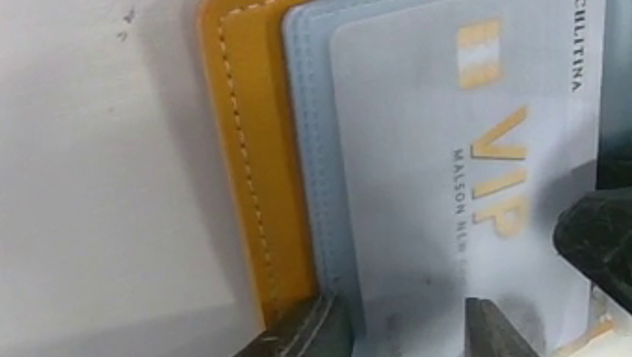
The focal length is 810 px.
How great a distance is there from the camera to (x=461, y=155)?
144 millimetres

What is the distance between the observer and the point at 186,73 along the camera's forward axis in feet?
0.417

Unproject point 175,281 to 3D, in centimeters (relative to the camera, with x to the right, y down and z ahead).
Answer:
(-2.3, 1.7, 13.9)

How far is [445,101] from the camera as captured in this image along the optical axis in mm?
138

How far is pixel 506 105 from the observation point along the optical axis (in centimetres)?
14.3

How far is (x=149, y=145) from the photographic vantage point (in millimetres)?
129

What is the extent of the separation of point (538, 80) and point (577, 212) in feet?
0.087

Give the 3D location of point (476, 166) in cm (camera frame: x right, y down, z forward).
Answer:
(3.0, -0.2, 14.6)

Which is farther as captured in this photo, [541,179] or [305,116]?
[541,179]

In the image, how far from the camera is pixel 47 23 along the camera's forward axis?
0.117m

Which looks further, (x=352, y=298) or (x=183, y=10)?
(x=352, y=298)

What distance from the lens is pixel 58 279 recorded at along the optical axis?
0.130 metres

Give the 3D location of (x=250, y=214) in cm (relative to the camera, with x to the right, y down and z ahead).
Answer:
(-1.1, 0.6, 13.7)

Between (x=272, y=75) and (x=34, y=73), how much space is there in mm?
34

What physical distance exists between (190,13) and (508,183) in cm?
6.6

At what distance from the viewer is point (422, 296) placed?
0.503 ft

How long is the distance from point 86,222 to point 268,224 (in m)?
0.029

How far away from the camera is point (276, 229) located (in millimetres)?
139

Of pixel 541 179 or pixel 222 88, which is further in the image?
pixel 541 179

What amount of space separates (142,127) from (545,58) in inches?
2.76
